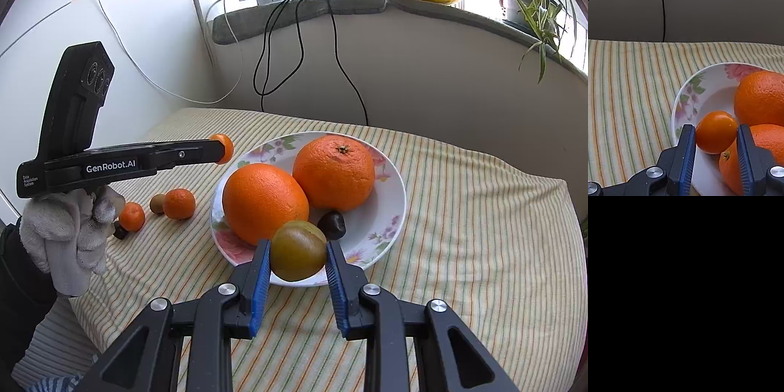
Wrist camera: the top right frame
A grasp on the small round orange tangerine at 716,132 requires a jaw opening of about 1 inch.
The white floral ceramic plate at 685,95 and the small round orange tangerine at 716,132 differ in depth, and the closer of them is the small round orange tangerine.
